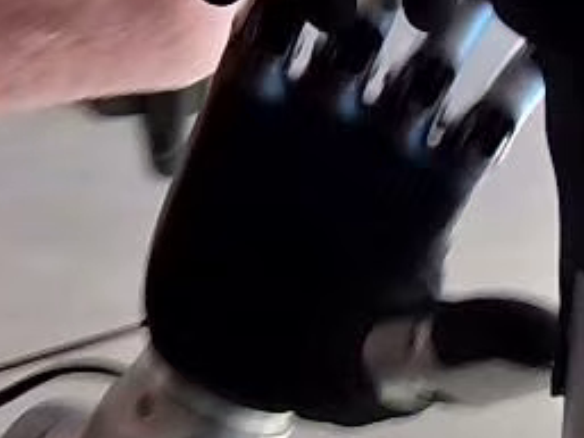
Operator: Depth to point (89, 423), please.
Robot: ~8.9 in.
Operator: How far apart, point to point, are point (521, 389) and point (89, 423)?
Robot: ~5.4 in.
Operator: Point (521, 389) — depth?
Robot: ~5.3 in.
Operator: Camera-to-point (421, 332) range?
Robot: ~5.8 in.
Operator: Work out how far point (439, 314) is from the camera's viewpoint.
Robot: ~5.8 in.
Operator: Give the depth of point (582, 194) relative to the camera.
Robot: ~3.2 in.
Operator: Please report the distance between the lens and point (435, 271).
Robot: ~6.5 in.
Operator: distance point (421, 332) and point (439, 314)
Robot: ~0.2 in.
